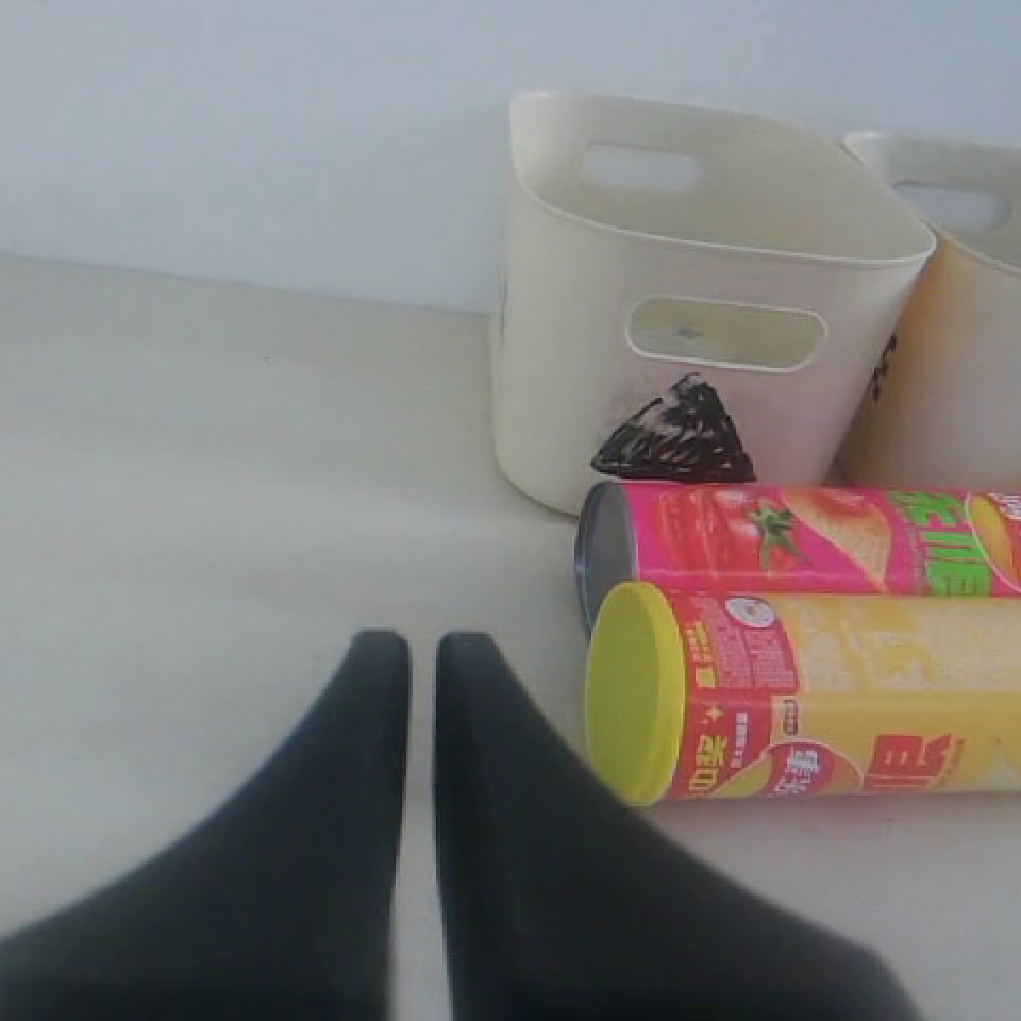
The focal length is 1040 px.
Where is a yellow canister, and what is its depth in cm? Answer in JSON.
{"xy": [720, 692], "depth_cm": 30.5}
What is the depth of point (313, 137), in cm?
61.3
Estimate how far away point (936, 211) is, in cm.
62.9
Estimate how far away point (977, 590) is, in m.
0.38
